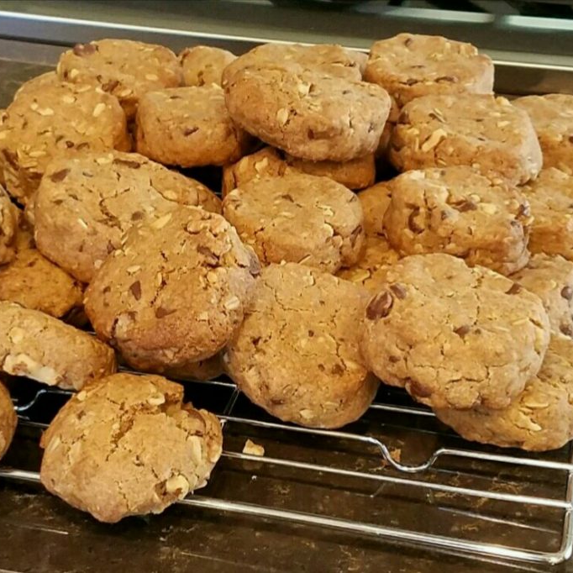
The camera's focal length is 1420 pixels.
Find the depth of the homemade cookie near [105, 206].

approx. 52.9 cm

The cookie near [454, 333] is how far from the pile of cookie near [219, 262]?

approx. 8.3 cm

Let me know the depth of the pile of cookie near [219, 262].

approx. 49.2 cm

